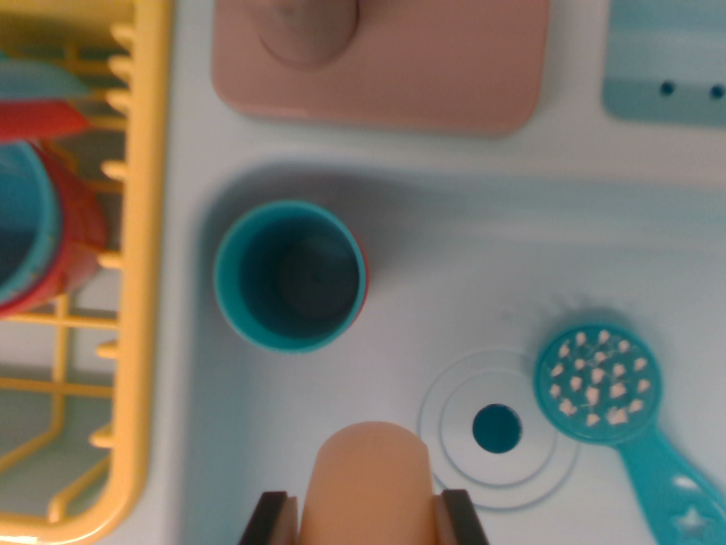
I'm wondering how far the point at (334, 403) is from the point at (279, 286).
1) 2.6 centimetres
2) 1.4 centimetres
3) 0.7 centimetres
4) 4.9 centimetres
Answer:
4) 4.9 centimetres
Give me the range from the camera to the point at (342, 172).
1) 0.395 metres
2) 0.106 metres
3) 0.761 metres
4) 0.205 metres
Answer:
4) 0.205 metres
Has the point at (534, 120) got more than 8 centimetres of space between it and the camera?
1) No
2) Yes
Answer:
2) Yes
